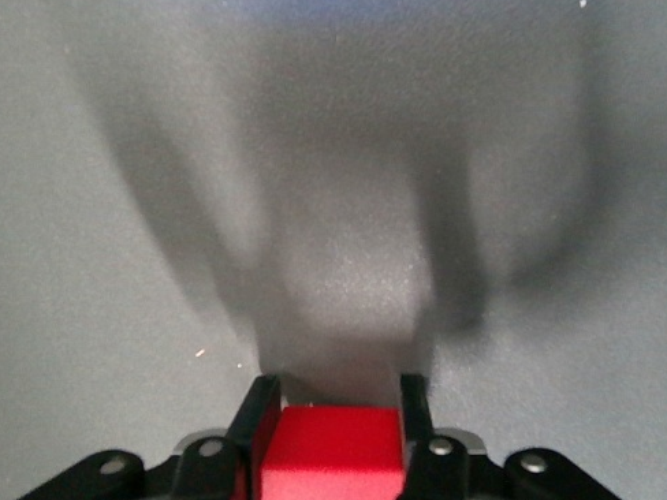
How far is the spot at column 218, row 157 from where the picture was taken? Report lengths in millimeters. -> The depth is 128 millimeters.
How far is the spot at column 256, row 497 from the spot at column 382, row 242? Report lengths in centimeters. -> ~6.9 centimeters
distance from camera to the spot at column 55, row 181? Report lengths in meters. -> 0.137 meters.
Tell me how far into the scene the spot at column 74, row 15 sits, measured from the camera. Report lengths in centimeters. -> The spot at column 74, row 15 sits about 11.7 centimeters away.
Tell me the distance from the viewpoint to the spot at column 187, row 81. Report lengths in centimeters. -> Approximately 12.0 centimeters.
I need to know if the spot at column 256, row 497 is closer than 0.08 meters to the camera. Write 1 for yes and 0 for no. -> 0
